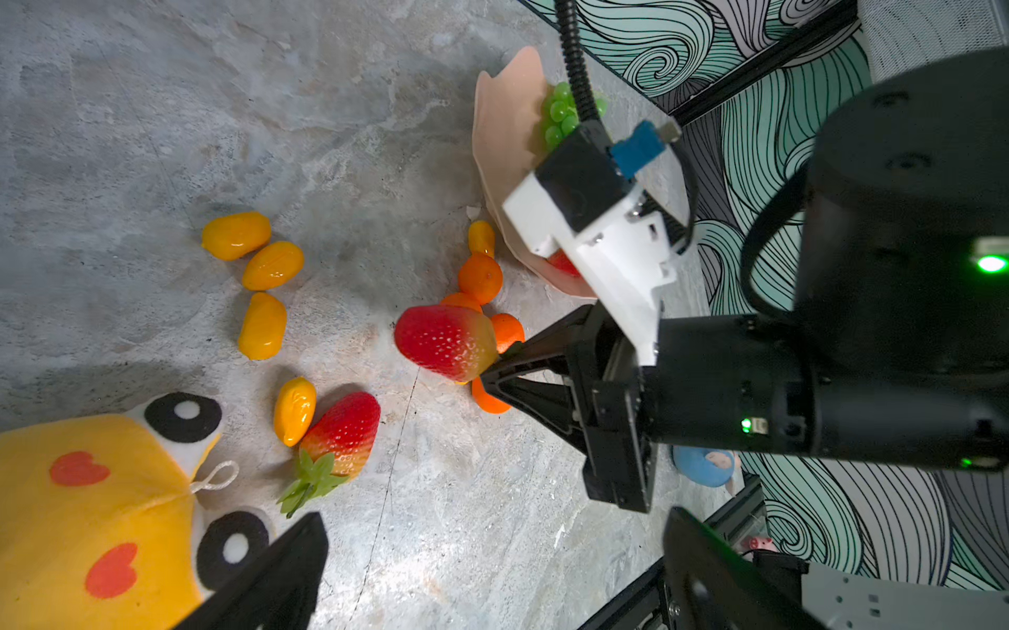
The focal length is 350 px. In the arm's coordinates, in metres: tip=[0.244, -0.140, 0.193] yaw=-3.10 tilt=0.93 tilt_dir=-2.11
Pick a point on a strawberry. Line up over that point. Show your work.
Strawberry: at (334, 449)
Spot straight below the gripper: (336, 473)
Gap right in the picture ≈ -0.003 m
Gap up in the picture ≈ 0.013 m
Picture right, in the arm's axes = (cos(yaw), sin(yaw)) = (cos(-3.10), sin(-3.10)) = (-0.999, -0.042)
Picture up, in the arm's axes = (-sin(yaw), cos(yaw)) = (0.042, -0.999)
Move = gap right × picture right + gap up × picture up = -0.003 × (-0.999, -0.042) + 0.013 × (0.042, -0.999) = (0.004, -0.013) m
New position = tip + move = (0.244, -0.140) + (0.004, -0.013) = (0.248, -0.153) m
Distance to move = √(0.004² + (-0.013)²) = 0.014 m
Already lined up (within 0.02 m)? 0.014 < 0.02, so yes
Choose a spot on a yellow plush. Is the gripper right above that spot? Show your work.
Yellow plush: at (103, 532)
Spot straight below the gripper: (336, 473)
Gap right in the picture ≈ -0.089 m
Gap up in the picture ≈ -0.008 m
Picture right, in the arm's axes = (cos(yaw), sin(yaw)) = (cos(-3.10), sin(-3.10)) = (-0.999, -0.042)
Picture up, in the arm's axes = (-sin(yaw), cos(yaw)) = (0.042, -0.999)
Move = gap right × picture right + gap up × picture up = -0.089 × (-0.999, -0.042) + (-0.008) × (0.042, -0.999) = (0.089, 0.012) m
New position = tip + move = (0.244, -0.140) + (0.089, 0.012) = (0.333, -0.128) m
Distance to move = √(0.089² + 0.012²) = 0.090 m
Lined up (within 0.02 m)? 0.090 ≥ 0.02, so no
